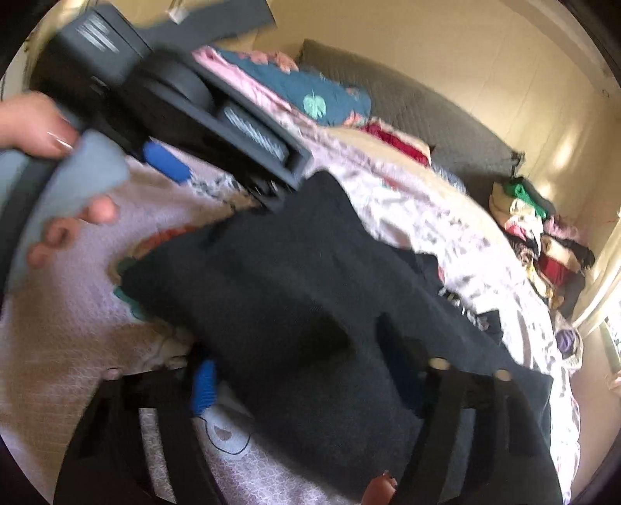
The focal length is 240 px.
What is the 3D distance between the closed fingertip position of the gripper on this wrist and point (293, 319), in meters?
0.018

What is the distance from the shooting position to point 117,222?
0.141m

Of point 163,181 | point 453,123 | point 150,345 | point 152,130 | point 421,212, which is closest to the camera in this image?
point 152,130

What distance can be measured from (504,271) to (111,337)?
67.7cm

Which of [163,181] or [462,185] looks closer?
[163,181]

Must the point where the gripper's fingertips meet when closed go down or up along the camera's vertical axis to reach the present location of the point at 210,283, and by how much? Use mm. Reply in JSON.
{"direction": "up", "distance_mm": 22}

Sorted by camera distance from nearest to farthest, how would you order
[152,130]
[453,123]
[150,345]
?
1. [152,130]
2. [150,345]
3. [453,123]

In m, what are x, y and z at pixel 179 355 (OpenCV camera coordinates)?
(-0.066, 0.051, 0.102)

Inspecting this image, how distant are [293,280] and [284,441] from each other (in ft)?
0.284

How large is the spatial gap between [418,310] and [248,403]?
0.137 meters

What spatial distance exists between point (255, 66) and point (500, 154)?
1.840 m

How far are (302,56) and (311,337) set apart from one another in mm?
2342

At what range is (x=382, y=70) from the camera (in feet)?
4.767

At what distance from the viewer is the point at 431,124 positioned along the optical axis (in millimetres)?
1458

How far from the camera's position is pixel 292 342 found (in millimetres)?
105

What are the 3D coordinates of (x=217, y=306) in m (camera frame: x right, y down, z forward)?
(-0.043, 0.024, 0.104)

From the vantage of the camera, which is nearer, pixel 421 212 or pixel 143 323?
pixel 143 323

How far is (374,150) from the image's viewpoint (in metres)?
0.910

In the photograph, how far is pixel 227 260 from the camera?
0.413 feet

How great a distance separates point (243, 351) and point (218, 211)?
14.2cm

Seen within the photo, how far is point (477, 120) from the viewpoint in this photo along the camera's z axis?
4.504ft

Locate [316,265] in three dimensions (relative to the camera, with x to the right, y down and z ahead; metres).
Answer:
(0.005, 0.007, 0.155)

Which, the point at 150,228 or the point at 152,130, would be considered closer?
the point at 152,130

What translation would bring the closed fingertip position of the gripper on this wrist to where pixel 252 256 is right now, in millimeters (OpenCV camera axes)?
(-33, -36, 6)

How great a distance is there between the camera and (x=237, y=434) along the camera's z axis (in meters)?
0.082

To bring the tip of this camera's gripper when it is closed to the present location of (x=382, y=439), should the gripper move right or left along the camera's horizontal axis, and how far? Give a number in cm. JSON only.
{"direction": "right", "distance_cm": 3.4}

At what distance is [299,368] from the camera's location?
97 mm
